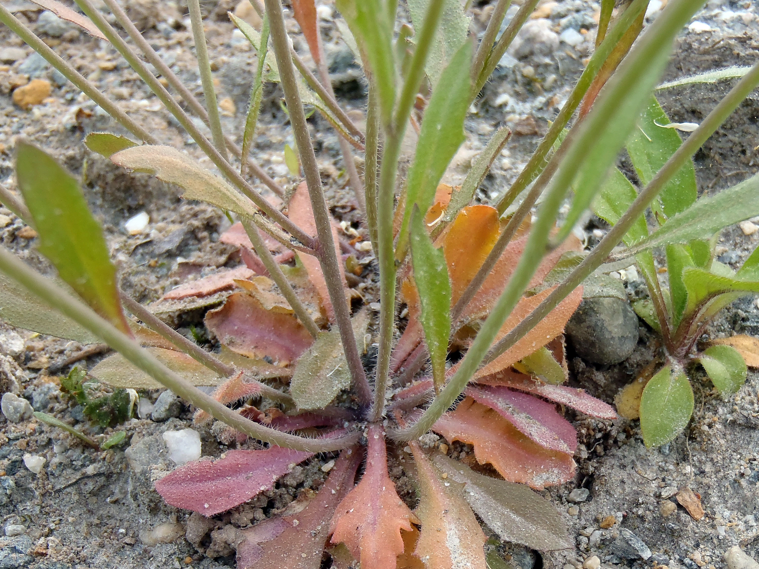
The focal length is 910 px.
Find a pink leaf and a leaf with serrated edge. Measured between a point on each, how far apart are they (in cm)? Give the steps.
Pink leaf: at (227, 479), depth: about 11.6 cm
Leaf with serrated edge: at (281, 566), depth: about 11.3 cm
Difference across the image: about 1.3 cm
Depth difference = 11.6 - 11.3 = 0.3 cm
Total distance = sqrt(difference across the image^2 + depth difference^2) = sqrt(1.3^2 + 0.3^2) = 1.3 cm
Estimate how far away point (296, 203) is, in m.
0.137
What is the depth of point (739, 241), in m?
0.142
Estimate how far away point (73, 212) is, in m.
0.074
